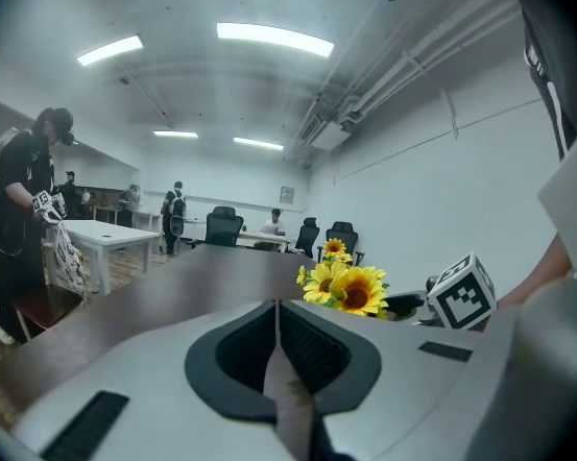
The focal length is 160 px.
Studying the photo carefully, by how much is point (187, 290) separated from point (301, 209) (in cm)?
504.8

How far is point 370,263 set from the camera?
2342 mm

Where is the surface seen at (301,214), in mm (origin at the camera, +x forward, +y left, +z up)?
(5342, -431, 552)

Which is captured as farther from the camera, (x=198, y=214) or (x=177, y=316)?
(x=198, y=214)

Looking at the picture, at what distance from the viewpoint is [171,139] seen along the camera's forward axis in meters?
3.944

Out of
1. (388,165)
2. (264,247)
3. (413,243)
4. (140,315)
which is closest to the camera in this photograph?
(140,315)

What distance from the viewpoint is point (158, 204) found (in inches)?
160.75

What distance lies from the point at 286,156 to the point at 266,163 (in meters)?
0.686

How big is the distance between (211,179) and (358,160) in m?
4.201

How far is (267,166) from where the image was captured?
4.945 m

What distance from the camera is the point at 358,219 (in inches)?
108.11

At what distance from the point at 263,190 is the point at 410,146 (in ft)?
13.532

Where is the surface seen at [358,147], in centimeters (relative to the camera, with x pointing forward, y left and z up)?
(284.0, -142.9, 165.4)

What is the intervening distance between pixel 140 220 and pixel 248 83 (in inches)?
193.60

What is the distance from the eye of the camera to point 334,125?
2553mm

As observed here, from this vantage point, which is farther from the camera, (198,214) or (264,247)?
(198,214)

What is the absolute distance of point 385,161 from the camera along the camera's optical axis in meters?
2.181

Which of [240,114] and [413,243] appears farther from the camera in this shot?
[240,114]

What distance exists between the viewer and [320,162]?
4468 millimetres

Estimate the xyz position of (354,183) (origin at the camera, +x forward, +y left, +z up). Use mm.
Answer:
(2953, -1310, 932)

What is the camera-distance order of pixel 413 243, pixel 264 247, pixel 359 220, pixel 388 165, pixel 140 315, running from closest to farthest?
1. pixel 140 315
2. pixel 413 243
3. pixel 388 165
4. pixel 359 220
5. pixel 264 247

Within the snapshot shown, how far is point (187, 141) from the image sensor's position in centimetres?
400.5

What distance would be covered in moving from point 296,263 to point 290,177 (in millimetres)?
4536
